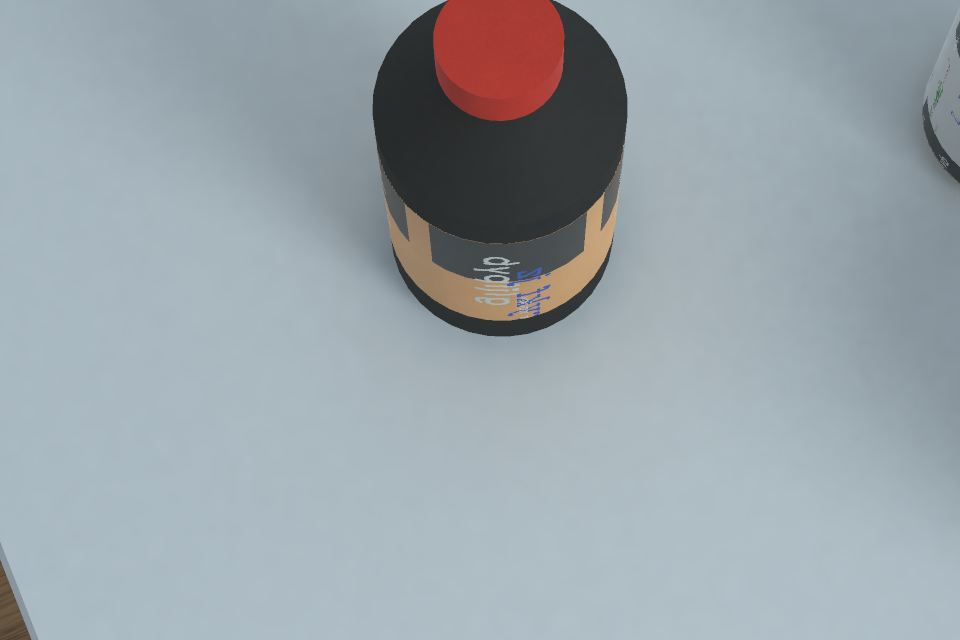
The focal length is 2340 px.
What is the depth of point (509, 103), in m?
0.532
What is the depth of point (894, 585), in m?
0.626
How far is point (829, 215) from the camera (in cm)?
65.8
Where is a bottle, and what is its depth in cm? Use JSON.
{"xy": [500, 161], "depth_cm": 55.1}
